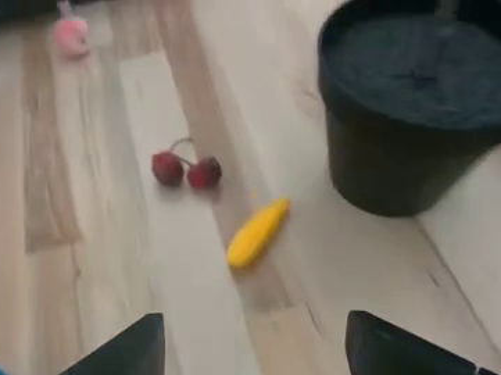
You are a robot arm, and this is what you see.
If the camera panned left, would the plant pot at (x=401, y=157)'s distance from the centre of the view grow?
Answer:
yes
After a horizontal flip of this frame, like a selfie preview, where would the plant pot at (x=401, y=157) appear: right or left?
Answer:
left
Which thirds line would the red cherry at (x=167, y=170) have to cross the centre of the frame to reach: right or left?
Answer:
right
